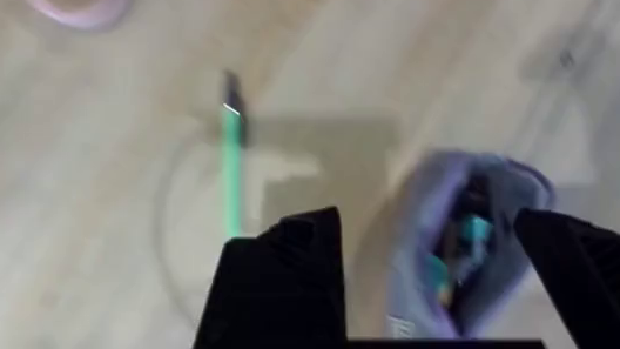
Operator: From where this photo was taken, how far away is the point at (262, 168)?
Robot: 392 mm
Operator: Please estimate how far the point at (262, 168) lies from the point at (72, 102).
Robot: 174 mm
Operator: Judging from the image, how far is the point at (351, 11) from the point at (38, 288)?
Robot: 372 mm
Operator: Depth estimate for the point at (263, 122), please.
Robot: 394 mm
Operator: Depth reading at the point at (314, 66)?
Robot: 399 mm
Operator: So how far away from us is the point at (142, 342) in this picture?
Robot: 378 mm
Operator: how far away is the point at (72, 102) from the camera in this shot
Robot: 387 mm
